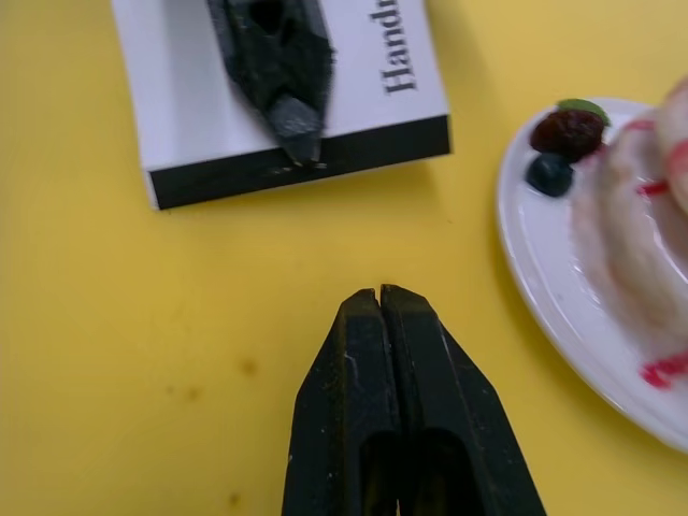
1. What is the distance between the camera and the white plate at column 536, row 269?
11.9 cm
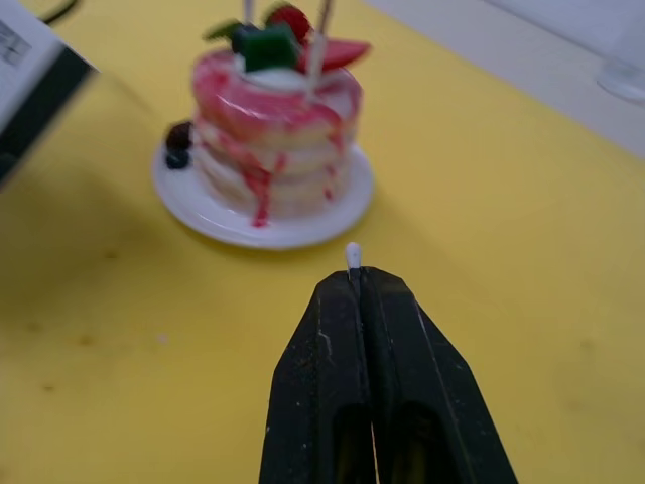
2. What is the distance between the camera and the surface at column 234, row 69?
16.6 cm
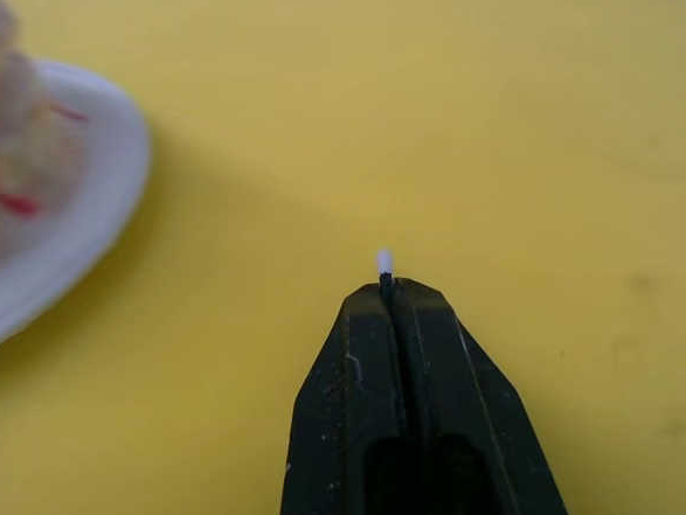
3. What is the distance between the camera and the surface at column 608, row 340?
11.2 cm
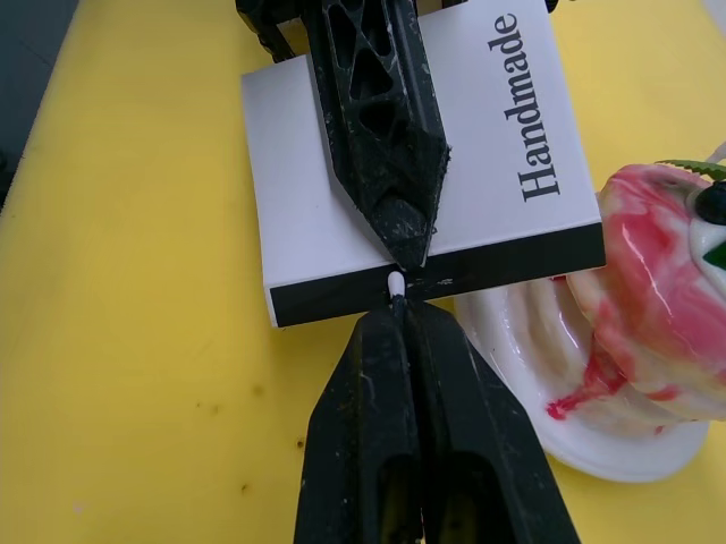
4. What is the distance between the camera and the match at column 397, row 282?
10.3 cm
